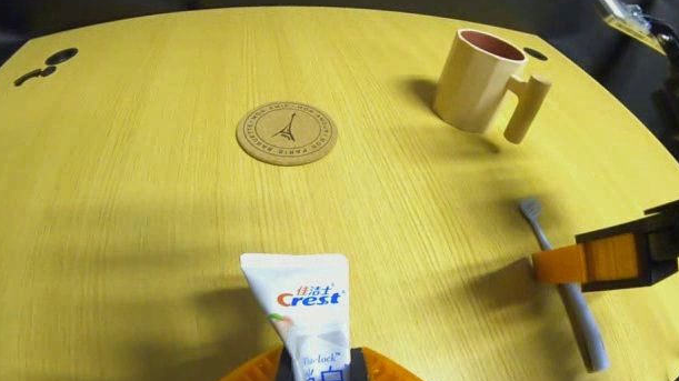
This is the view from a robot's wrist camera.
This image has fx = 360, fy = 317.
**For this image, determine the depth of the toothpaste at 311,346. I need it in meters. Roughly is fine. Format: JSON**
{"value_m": 0.12}

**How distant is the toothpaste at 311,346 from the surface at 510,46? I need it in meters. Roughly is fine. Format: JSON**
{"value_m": 0.38}

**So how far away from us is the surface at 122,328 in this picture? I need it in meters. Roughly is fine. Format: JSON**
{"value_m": 0.18}

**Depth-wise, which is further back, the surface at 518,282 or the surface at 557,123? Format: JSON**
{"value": "surface at 557,123"}

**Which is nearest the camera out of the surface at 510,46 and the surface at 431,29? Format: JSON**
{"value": "surface at 510,46"}

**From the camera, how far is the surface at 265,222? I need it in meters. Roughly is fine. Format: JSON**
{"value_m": 0.25}

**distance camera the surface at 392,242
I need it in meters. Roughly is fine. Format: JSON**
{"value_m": 0.25}

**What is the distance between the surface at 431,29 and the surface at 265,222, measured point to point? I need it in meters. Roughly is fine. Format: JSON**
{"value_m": 0.51}

